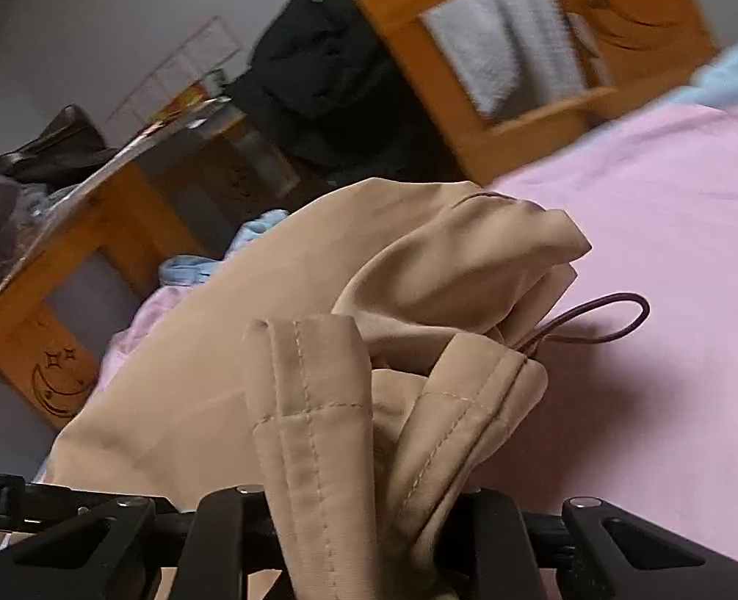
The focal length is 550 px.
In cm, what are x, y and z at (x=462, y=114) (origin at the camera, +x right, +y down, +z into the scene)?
(10.1, -20.0, 56.2)

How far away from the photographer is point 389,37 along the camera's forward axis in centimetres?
52.9

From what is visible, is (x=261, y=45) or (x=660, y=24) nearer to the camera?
(x=660, y=24)

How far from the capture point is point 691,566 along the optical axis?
0.060 metres

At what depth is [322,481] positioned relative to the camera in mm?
80

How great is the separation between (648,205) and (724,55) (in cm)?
21.0

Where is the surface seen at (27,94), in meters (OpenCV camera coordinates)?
(-2.258, -1.411, 2.963)

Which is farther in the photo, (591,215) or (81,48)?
(81,48)

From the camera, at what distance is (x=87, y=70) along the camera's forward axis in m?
2.753

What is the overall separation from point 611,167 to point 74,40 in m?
3.266

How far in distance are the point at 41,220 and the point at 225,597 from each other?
773 mm

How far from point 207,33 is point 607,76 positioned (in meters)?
2.431

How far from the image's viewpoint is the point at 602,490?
221mm

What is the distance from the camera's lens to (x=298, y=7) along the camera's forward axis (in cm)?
88.1

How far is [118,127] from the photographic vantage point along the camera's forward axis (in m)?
2.933

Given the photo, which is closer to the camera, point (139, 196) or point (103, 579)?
point (103, 579)

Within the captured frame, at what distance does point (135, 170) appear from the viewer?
0.815m
